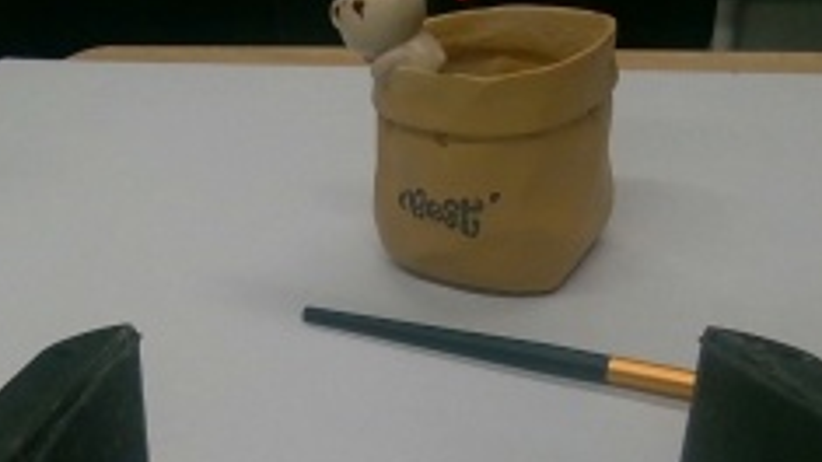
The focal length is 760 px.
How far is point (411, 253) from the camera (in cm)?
26.6
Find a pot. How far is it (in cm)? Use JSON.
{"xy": [494, 145], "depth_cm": 22.6}
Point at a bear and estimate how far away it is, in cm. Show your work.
Location: (383, 12)
Opposite edges: (337, 30), (425, 7)
Size in pixels = sqrt((425 - 337)**2 + (30 - 7)**2) = 91 px
True size ~ 2.8 cm
Distance = focal length * true size / size in pixels = 760 * 2.8 / 91 = 23.4 cm
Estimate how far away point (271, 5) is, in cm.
148.5
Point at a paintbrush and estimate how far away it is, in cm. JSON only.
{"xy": [466, 344], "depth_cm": 23.6}
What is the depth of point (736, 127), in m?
0.33
